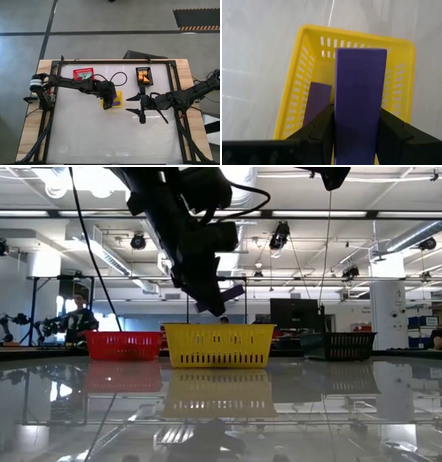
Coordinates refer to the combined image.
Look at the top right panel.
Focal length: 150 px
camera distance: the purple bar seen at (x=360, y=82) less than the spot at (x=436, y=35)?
yes
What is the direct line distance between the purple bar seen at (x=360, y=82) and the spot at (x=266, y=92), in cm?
~13.4 centimeters
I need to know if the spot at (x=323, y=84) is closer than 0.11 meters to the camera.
no
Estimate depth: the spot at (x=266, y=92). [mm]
Somewhere near 172 millimeters.
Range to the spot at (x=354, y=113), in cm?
Looks like 7.6 centimeters.
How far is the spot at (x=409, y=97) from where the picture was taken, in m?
0.121 meters, roughly.
